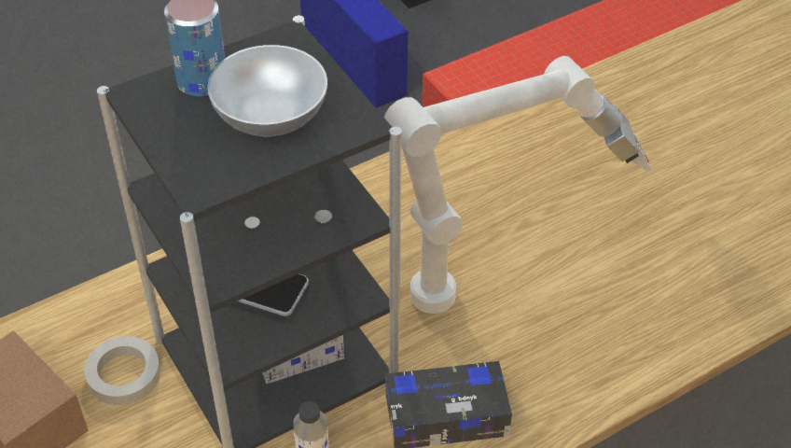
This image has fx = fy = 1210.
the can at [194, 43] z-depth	149 cm
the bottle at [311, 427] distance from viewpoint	175 cm
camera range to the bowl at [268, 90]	156 cm
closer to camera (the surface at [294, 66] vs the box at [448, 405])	The surface at [294, 66]
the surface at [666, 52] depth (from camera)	246 cm
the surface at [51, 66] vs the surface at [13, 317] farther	The surface at [51, 66]
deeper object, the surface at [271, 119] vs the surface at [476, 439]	The surface at [476, 439]
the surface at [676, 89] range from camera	239 cm
